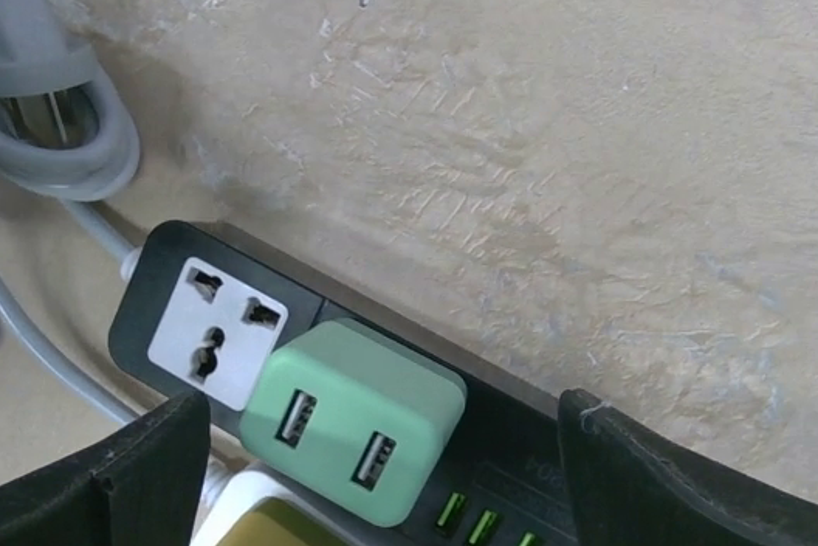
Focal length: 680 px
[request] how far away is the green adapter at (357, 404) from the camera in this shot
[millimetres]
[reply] I'd estimate 132 millimetres.
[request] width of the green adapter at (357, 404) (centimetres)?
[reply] Roughly 3.9 centimetres.
